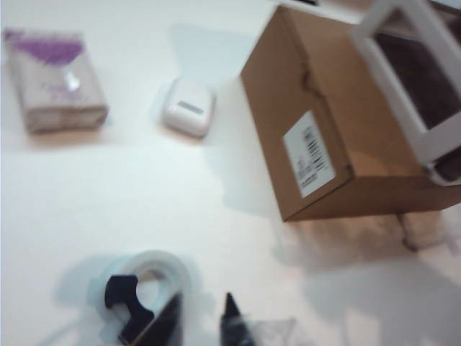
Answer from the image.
the tape at [148, 285] left-right relation to gripper: Left
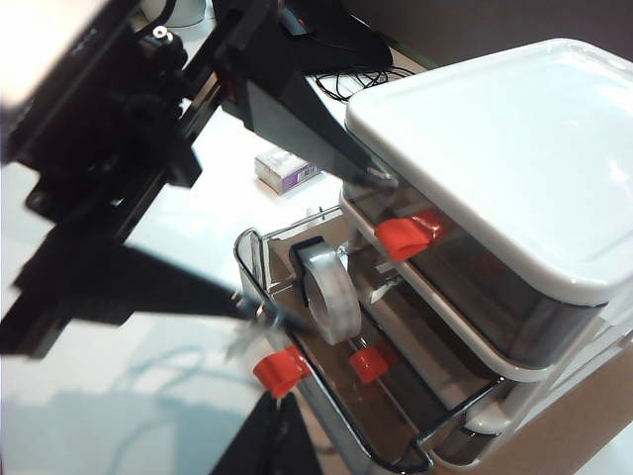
the drawer at [495, 148] left-right relation to gripper: Right
